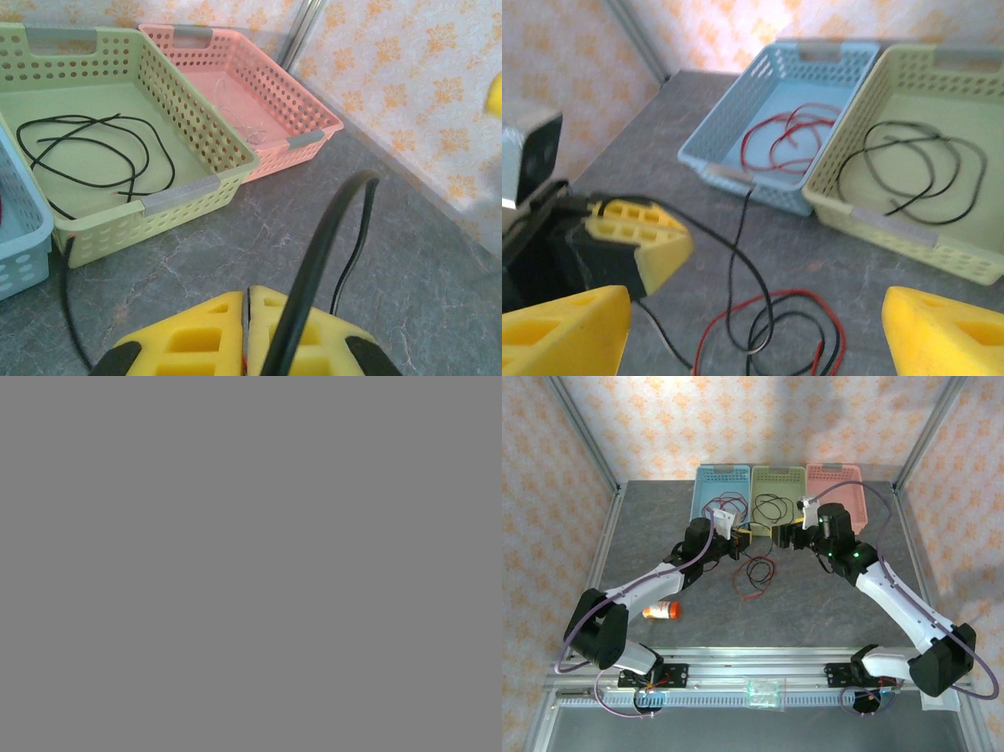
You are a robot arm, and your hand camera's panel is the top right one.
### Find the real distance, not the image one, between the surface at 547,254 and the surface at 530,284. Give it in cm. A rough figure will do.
2 cm

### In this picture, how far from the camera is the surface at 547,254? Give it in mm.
167 mm

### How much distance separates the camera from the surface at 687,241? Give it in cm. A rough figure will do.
19 cm

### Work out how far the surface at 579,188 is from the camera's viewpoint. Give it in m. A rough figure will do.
0.62 m

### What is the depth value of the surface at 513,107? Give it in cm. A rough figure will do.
15 cm

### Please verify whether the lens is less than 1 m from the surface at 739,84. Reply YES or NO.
YES

